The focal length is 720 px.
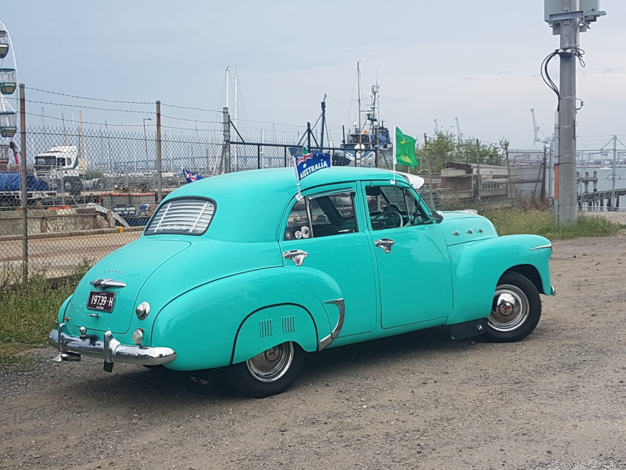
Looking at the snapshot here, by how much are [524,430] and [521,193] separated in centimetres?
1827

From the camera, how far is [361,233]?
619cm

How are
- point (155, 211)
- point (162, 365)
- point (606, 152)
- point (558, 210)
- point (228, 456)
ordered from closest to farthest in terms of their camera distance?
point (228, 456)
point (162, 365)
point (155, 211)
point (558, 210)
point (606, 152)

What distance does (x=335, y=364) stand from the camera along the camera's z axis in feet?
21.6

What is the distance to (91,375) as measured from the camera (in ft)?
21.2

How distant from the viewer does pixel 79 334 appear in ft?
18.2

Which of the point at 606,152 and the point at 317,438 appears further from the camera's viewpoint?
the point at 606,152

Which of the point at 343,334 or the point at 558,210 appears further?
the point at 558,210

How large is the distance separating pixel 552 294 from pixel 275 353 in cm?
330

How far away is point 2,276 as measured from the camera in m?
8.84

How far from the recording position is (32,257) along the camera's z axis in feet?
40.6

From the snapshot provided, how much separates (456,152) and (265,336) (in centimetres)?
1880

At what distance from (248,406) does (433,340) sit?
2672mm

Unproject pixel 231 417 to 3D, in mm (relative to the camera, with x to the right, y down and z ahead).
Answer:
(-578, 1295, 5145)

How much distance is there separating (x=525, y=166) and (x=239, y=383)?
1863 cm

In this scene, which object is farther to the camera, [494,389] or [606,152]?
[606,152]

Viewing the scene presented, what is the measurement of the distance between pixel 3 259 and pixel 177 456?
26.1 ft

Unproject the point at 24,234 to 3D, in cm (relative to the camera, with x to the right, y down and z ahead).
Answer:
(-363, 0, 909)

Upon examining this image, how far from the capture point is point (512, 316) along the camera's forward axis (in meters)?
7.15

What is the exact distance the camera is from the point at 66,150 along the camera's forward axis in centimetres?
1048

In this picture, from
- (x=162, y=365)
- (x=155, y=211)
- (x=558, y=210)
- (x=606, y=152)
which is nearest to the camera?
(x=162, y=365)

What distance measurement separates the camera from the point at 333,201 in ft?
20.4

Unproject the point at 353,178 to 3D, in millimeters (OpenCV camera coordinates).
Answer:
(357, -495, 6379)
